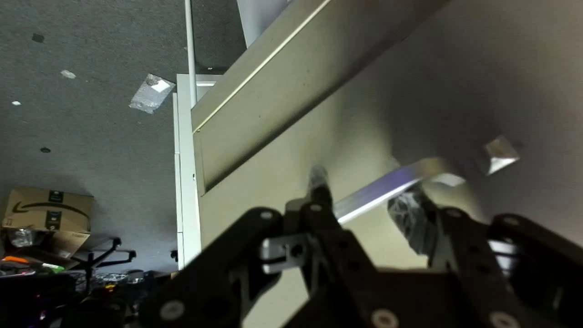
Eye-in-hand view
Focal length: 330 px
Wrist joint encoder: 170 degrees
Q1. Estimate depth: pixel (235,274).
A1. About 93 mm.

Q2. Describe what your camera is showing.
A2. My dark gripper is close to a shiny handle on a pale, flat panel, with a grey floor to the left where a cardboard box and some small scraps lie.

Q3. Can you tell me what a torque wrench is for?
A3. A torque wrench is used to tighten a bolt or nut to a specific torque.

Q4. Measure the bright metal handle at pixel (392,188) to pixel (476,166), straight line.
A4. Around 49 mm.

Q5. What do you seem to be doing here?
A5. I seem to be reaching for a metal handle, probably to open a drawer or cabinet door.

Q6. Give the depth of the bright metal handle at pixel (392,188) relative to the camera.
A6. Close to 163 mm.

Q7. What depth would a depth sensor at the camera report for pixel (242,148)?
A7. I'd say 315 mm.

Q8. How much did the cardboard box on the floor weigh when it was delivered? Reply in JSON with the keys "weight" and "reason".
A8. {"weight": null, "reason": "I can't tell a box's weight from a photo."}

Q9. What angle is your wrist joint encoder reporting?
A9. My wrist joint encoder reports 170 degrees.

